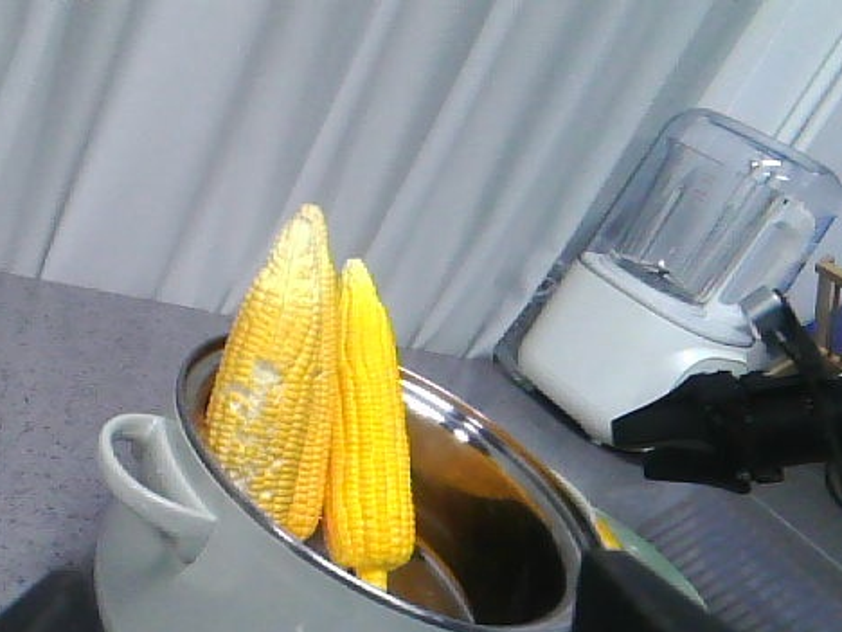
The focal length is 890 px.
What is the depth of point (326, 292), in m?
0.421
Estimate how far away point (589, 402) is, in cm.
99.2
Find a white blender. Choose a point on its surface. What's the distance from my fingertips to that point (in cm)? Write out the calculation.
Where the fingertips would meet: pixel (334, 618), depth ≈ 12.0 cm
White blender: pixel (722, 215), depth ≈ 97.1 cm
Forward = object depth - fingertip depth = 97.1 - 12.0 = 85.1 cm
Right of the fingertips ≈ 42.2 cm
Down from the fingertips ≈ -22.6 cm
Distance = sqrt(forward^2 + right^2 + down^2) = sqrt(85.1^2 + 42.2^2 + (-22.6)^2) = 97.6 cm
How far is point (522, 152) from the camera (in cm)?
93.5
